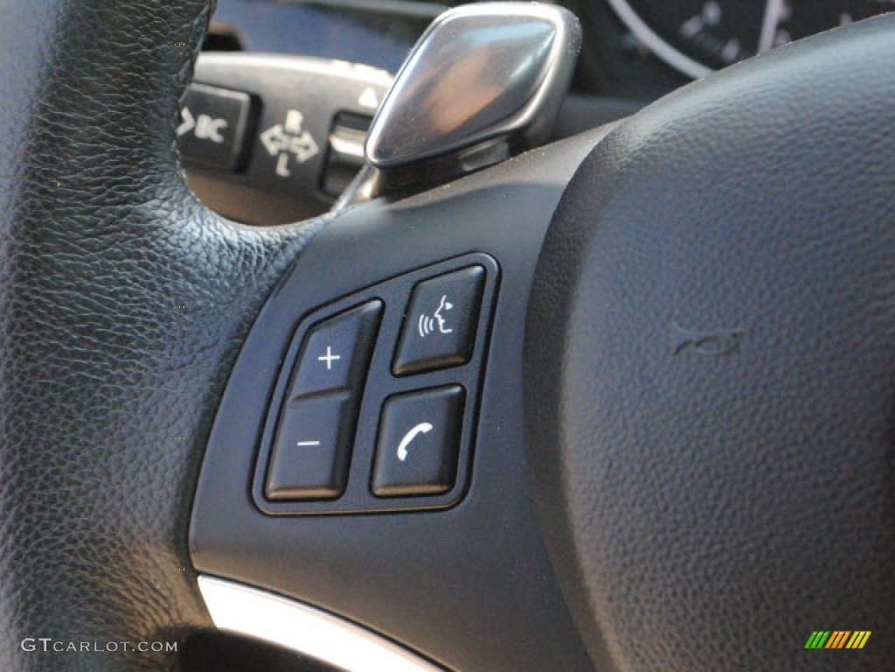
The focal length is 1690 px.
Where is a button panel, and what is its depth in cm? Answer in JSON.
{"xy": [380, 397], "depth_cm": 31.6}
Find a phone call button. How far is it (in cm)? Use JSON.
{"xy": [419, 443], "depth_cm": 30.8}
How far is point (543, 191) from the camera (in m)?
0.33
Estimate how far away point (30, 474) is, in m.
0.32
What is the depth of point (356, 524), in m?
0.31
